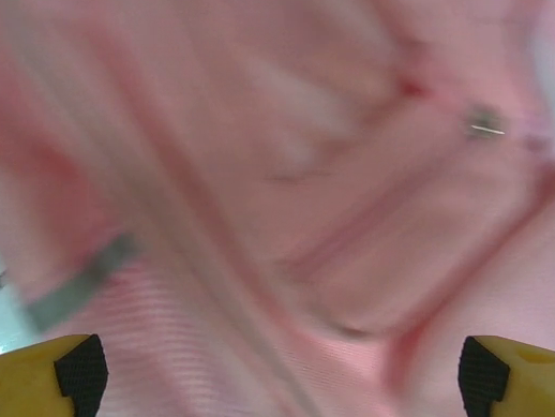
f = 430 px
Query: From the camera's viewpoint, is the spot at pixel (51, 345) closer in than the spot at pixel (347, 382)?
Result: Yes.
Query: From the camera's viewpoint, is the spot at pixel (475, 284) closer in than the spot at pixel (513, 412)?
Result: No.
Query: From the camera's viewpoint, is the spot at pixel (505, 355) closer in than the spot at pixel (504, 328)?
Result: Yes.
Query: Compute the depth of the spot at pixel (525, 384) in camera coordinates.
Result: 2.8 inches or so.
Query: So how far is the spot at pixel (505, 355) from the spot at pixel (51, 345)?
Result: Somewhere around 3.5 inches.
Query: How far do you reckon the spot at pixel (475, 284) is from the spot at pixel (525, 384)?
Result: They're about 3.7 inches apart.
